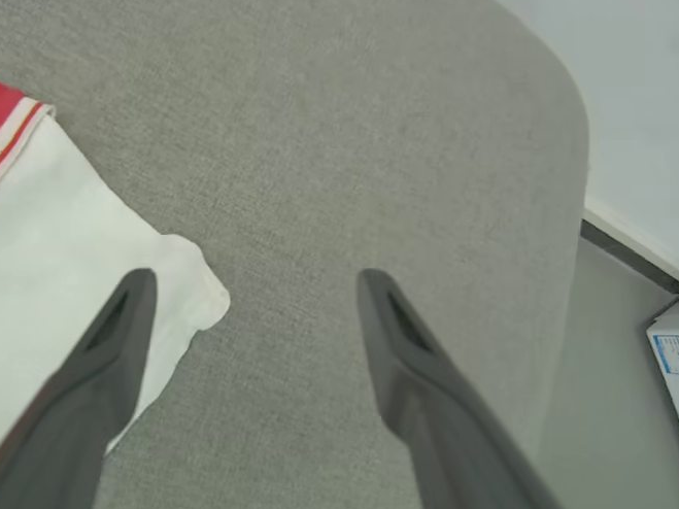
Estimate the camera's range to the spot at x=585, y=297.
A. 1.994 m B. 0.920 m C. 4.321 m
B
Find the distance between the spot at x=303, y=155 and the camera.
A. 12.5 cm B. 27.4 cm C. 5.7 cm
B
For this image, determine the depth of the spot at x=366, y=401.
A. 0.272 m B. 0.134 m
A
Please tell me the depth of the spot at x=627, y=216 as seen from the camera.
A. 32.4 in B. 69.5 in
A
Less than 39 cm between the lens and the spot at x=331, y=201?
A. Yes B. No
A
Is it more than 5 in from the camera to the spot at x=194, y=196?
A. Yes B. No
A
